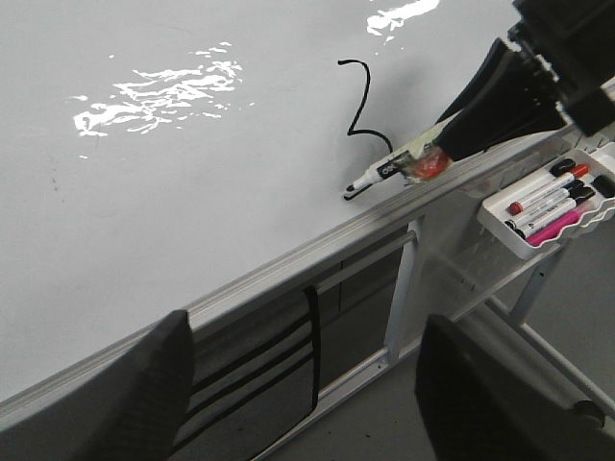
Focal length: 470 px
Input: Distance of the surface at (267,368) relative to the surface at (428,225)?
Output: The real-world distance between the surface at (428,225) and the surface at (267,368) is approximately 22.5 cm.
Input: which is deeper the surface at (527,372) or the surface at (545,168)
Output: Of the surface at (527,372) and the surface at (545,168), the one farther from the camera is the surface at (527,372).
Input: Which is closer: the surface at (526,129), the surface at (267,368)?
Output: Looking at the surface at (526,129) and the surface at (267,368), what sits nearer the lens is the surface at (526,129).
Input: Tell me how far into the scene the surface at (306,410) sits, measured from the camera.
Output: In camera coordinates, the surface at (306,410) has a depth of 62.9 cm.
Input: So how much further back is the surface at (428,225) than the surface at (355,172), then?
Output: Taking the surface at (355,172) as the reference, the surface at (428,225) is farther away by 13.9 cm.
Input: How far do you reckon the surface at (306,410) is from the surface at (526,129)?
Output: In the real scene, the surface at (306,410) and the surface at (526,129) are separated by 48.4 cm, point to point.
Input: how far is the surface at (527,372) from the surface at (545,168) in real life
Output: In the real scene, the surface at (545,168) and the surface at (527,372) are separated by 70.5 cm, point to point.
